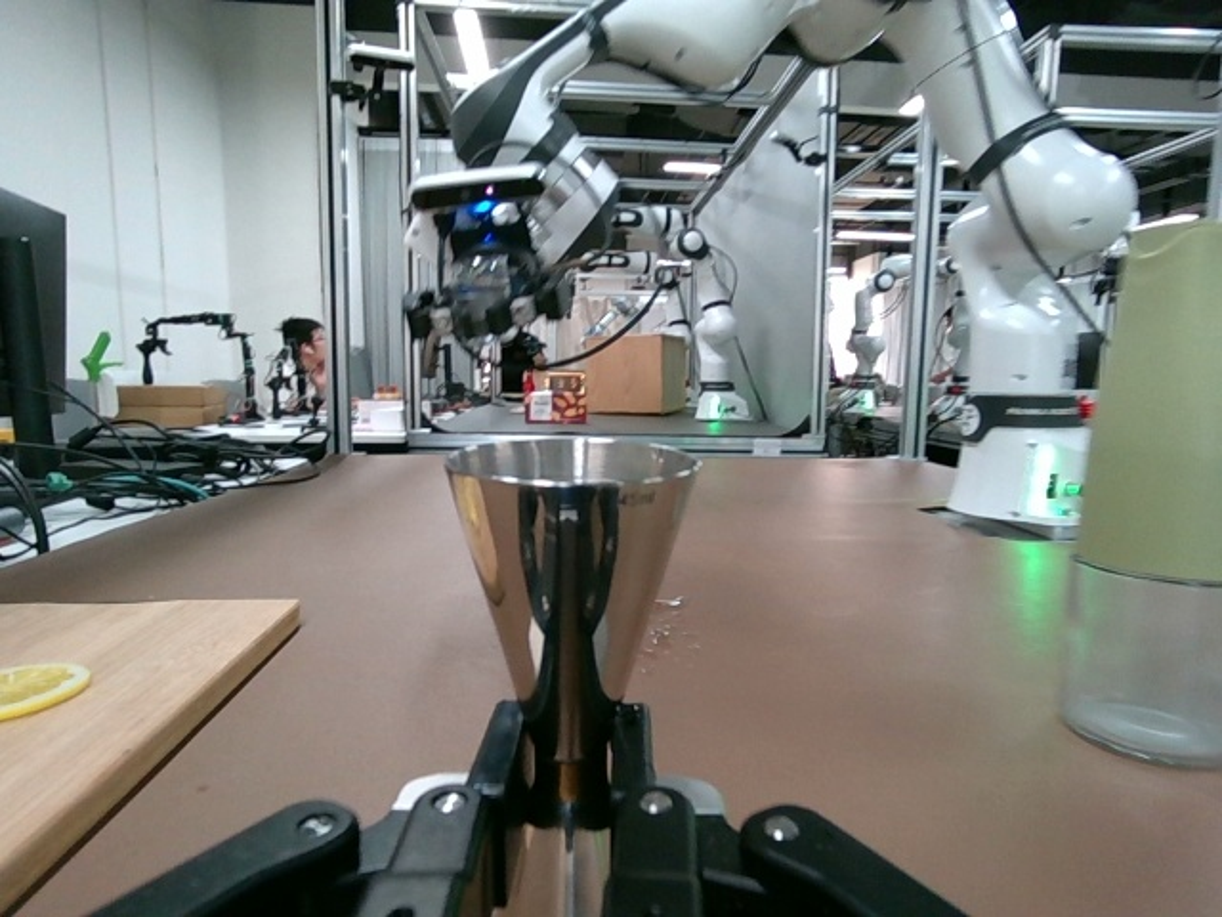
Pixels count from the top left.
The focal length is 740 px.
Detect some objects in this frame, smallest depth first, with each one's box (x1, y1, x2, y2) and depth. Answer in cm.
clear glass cup: [1060, 558, 1222, 768]; 32.7 cm
lemon slice: [0, 663, 90, 720]; 33.8 cm
wooden cutting board: [0, 600, 298, 913]; 37.4 cm
black monitor: [0, 189, 67, 474]; 107.7 cm

